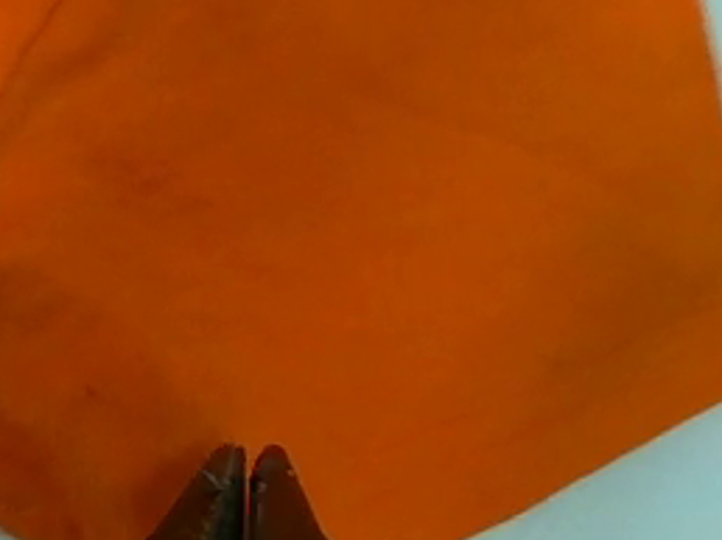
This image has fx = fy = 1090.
Is point (x=166, y=132) nearer to the camera than point (x=577, y=37), or the other way round?
point (x=166, y=132)
Is point (x=446, y=102) nearer to the camera than point (x=74, y=219), or the other way round?
point (x=74, y=219)
Quick one: depth of point (x=356, y=40), in centimetres? A rough figure will do.
17
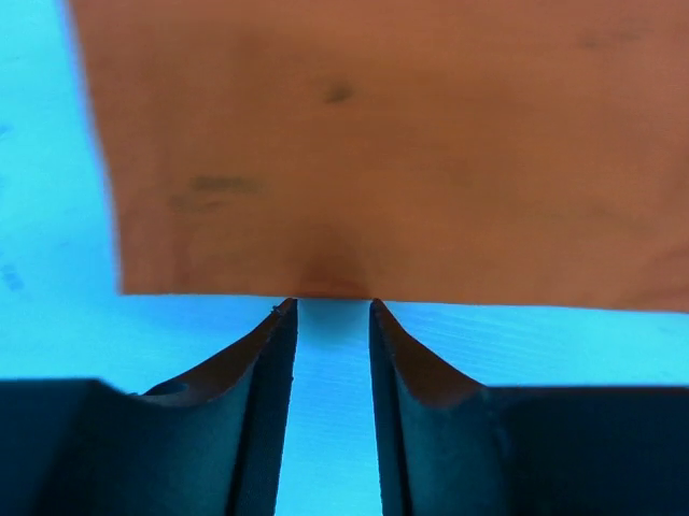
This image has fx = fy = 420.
Is point (x=115, y=288) nearer to the camera than point (x=553, y=36), or the other way round?
point (x=553, y=36)
Is point (x=79, y=183) nearer to the camera than point (x=323, y=367), or the other way round?
point (x=79, y=183)
Quick one: depth of point (x=581, y=22), in centimetres? A rough figure will do.
12
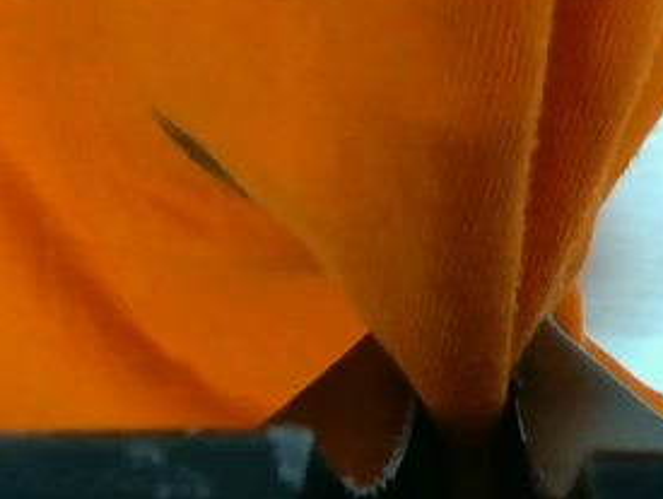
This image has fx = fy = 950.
Is point (x=95, y=133) nearer to the camera than point (x=488, y=201), or the other way round?
point (x=488, y=201)
Quick one: depth of point (x=490, y=75), in centimetres? A rough figure will do.
8
